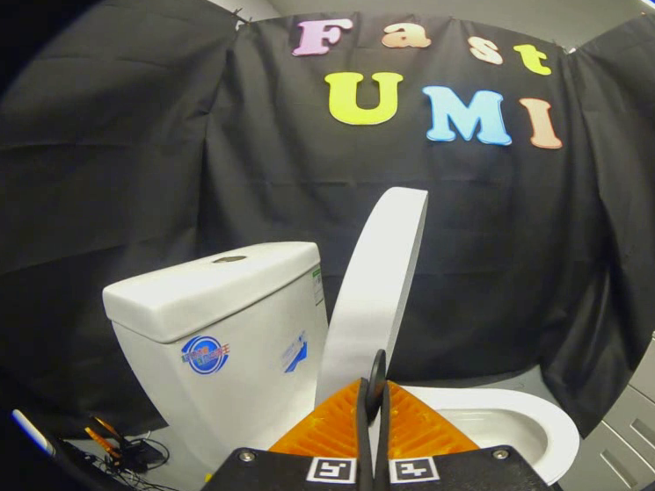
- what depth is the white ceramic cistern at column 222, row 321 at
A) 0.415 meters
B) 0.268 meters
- B
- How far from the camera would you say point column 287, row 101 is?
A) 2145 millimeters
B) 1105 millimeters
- B
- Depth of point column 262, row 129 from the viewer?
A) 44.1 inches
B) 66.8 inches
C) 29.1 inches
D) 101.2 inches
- A
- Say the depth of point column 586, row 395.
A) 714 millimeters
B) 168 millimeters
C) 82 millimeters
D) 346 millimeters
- A
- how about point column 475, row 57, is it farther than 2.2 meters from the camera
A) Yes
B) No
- B
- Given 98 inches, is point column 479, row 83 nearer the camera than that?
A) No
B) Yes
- B
